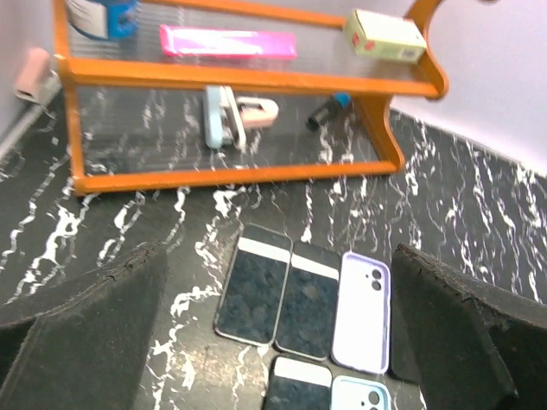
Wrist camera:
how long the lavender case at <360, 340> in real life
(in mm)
Approximately 155 millimetres
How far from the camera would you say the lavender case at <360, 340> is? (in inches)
Approximately 18 inches
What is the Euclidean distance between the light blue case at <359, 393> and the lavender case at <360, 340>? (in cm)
Approximately 6 centimetres
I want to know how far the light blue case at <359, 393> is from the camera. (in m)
Approximately 0.44 metres
